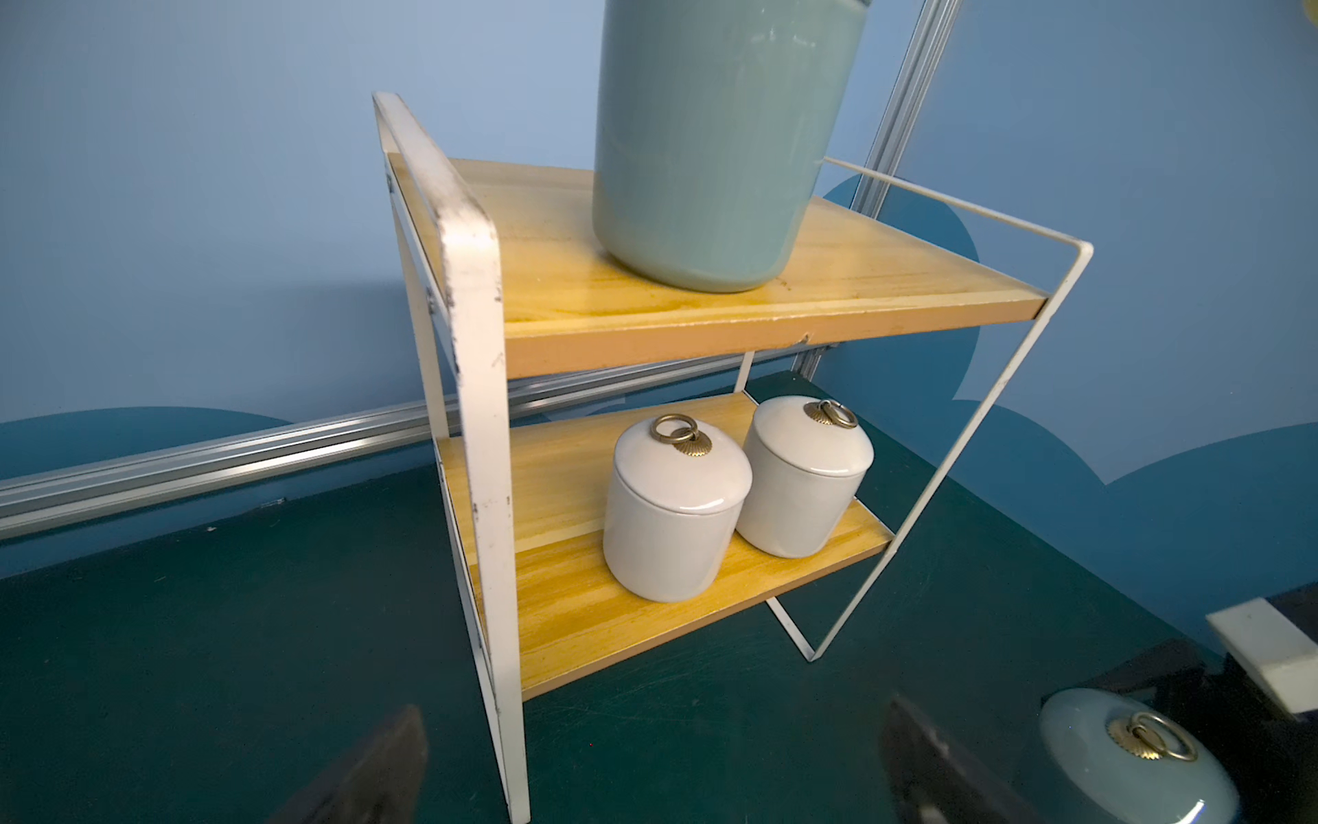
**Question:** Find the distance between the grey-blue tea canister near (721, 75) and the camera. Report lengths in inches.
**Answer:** 4.5 in.

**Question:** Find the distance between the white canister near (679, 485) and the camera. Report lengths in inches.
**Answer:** 8.7 in.

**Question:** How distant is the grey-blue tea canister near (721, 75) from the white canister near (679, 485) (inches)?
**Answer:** 5.9 in.

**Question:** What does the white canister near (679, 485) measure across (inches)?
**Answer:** 2.6 in.

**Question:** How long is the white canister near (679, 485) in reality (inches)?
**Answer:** 3.8 in.

